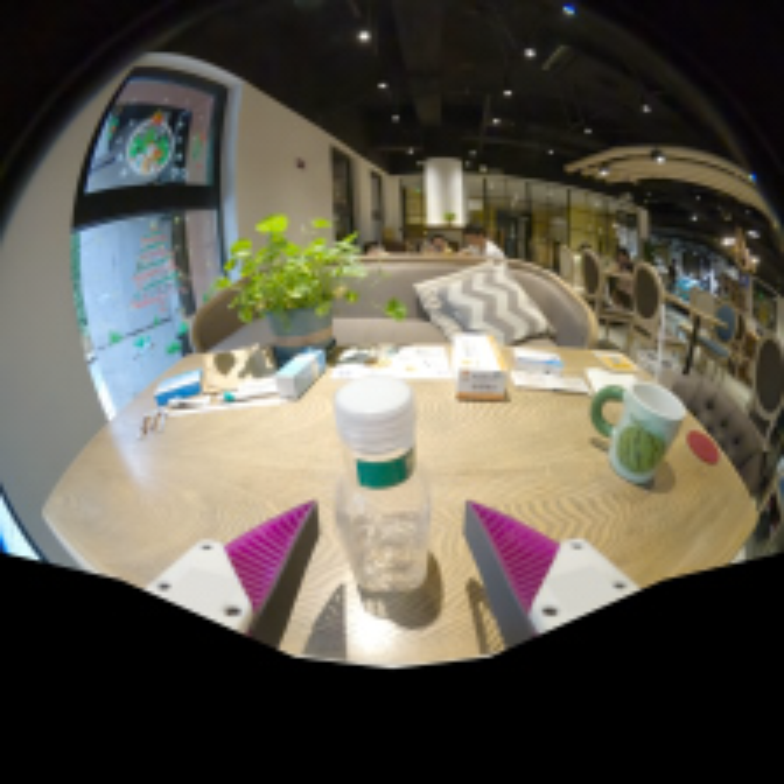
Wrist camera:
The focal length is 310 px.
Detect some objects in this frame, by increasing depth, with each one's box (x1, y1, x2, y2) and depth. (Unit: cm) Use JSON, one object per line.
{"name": "clear plastic bottle", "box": [336, 378, 430, 592], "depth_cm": 15.7}
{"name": "blue and white box", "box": [276, 350, 326, 399], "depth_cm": 45.6}
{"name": "blue and white box", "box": [154, 371, 203, 406], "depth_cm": 46.3}
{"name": "green potted plant", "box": [214, 214, 406, 360], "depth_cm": 48.7}
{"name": "blue and white box", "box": [514, 346, 564, 374], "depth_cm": 51.4}
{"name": "gray chevron pillow", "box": [438, 266, 556, 346], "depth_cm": 120.4}
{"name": "beige sofa", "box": [192, 256, 598, 354], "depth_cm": 124.6}
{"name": "chair", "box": [581, 248, 634, 350], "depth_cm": 229.4}
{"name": "chair", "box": [560, 245, 584, 294], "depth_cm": 313.5}

